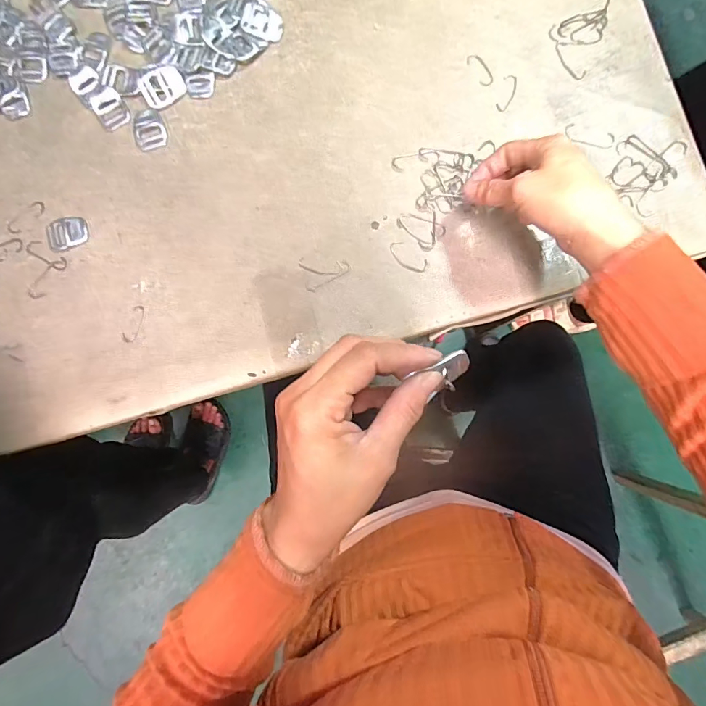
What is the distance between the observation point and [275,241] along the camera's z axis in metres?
0.391

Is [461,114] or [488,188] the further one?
[461,114]

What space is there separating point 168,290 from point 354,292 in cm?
17.2

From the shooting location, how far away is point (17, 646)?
0.431m

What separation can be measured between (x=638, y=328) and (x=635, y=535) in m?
1.159

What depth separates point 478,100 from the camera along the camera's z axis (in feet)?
1.291

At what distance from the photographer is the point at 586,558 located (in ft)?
1.192

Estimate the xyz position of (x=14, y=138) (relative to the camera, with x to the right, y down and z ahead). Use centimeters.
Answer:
(-33.5, -21.2, 41.9)

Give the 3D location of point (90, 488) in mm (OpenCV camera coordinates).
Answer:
(-336, 174, 542)

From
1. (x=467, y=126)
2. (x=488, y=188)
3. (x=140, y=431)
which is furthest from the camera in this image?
(x=140, y=431)

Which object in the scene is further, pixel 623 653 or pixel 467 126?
pixel 467 126

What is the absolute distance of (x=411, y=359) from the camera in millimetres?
214

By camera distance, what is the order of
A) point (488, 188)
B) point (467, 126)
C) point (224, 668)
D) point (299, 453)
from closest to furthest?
point (299, 453) < point (224, 668) < point (488, 188) < point (467, 126)

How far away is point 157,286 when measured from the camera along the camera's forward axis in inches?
15.47

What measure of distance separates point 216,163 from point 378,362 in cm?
30.2

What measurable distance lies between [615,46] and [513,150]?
0.614 ft

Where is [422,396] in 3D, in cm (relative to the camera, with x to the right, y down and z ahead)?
(3.6, 2.3, 22.1)

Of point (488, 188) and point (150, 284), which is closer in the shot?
point (488, 188)

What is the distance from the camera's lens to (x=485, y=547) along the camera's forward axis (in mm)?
320

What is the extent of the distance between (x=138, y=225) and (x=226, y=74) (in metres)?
0.168

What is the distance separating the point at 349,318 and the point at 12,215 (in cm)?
34.4

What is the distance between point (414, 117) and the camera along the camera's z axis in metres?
0.394

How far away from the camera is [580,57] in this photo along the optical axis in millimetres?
392
